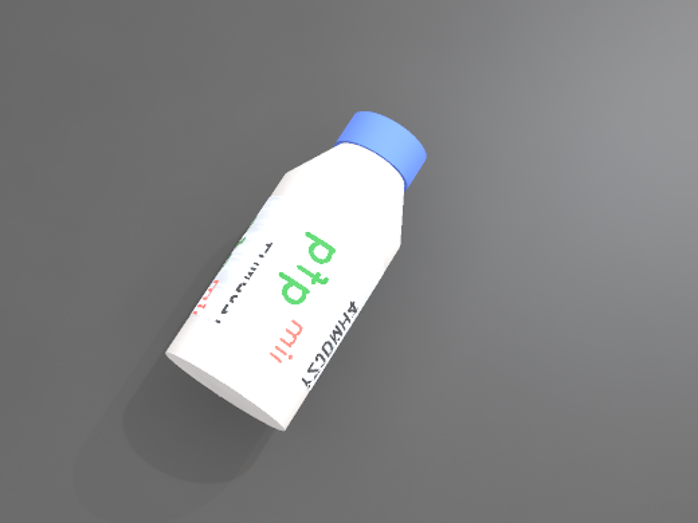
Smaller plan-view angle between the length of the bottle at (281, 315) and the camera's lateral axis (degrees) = 59
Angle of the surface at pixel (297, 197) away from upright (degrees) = 57
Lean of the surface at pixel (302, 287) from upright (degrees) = 77
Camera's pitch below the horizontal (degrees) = 74
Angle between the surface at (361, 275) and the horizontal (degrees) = 53
